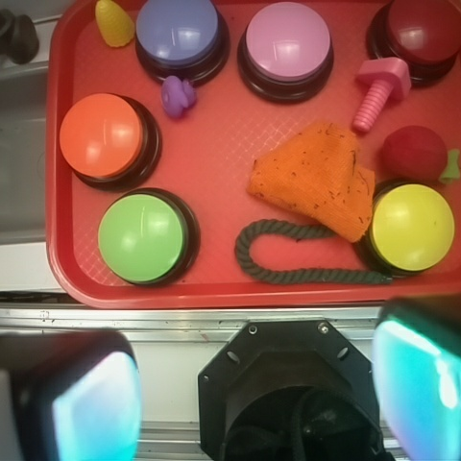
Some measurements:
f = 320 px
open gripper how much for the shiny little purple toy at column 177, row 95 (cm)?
2.9 cm, roughly.
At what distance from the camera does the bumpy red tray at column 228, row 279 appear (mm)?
Approximately 289 mm.
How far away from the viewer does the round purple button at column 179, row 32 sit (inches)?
The camera is 10.2 in from the round purple button at column 179, row 32.
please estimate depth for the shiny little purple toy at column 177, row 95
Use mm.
The camera is 273 mm from the shiny little purple toy at column 177, row 95.
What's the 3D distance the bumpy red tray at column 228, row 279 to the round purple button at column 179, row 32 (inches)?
About 8.6 in, straight-line.
